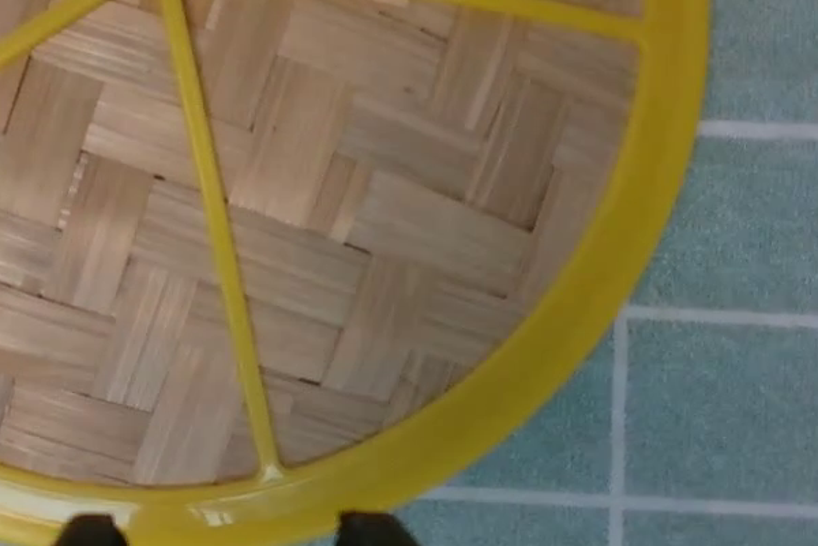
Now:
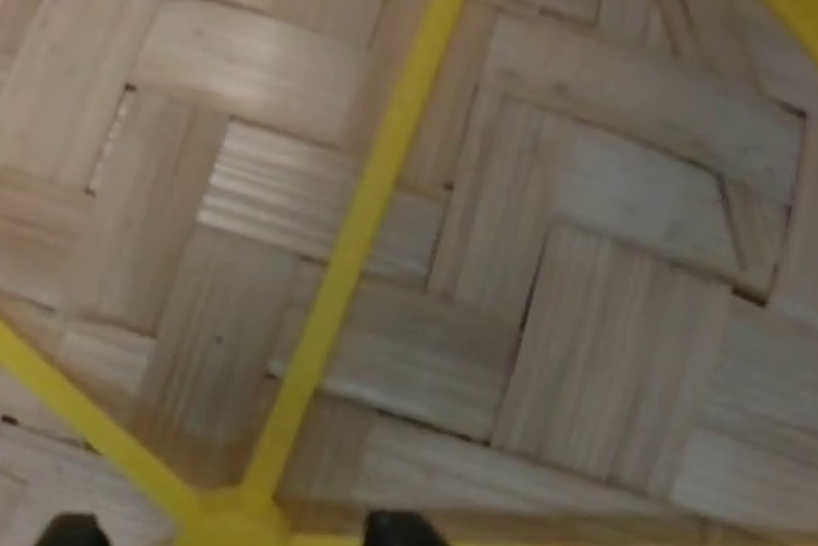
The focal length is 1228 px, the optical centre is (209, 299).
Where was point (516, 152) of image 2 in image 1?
out of view
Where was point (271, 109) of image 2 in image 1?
out of view
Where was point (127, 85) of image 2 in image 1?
out of view
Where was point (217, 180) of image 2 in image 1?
out of view
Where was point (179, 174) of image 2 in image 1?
out of view
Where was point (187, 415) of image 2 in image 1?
out of view
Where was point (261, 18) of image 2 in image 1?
out of view
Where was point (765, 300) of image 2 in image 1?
out of view
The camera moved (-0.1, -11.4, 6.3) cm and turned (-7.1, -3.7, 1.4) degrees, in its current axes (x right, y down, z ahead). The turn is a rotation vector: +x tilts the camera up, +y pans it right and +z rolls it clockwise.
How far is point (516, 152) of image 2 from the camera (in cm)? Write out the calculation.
In image 1: out of view, so can't triangulate
Depth: about 14.9 cm
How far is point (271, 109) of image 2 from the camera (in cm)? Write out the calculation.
In image 1: out of view, so can't triangulate
Depth: about 14.8 cm
